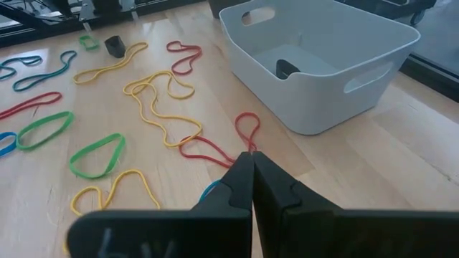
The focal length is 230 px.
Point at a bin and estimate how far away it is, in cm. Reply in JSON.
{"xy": [323, 58], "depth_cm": 33.9}
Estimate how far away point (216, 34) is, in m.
0.45
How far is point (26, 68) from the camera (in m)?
0.42
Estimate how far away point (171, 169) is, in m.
0.23
